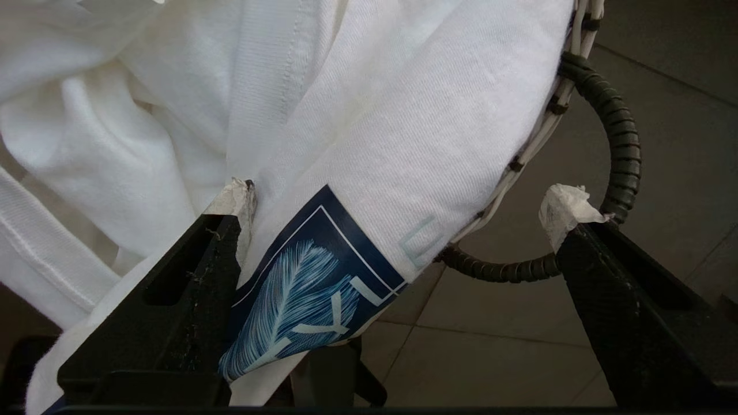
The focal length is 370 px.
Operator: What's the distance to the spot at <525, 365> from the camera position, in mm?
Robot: About 897 millimeters from the camera.
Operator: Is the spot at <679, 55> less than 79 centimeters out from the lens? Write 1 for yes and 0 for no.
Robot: 1
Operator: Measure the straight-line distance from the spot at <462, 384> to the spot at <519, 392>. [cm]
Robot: ~18.5 centimeters
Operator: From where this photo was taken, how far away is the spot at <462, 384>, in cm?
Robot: Roughly 90.8 centimeters.
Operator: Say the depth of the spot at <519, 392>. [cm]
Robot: That's 97.3 centimeters.
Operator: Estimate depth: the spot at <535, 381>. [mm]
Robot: Its depth is about 950 millimeters.
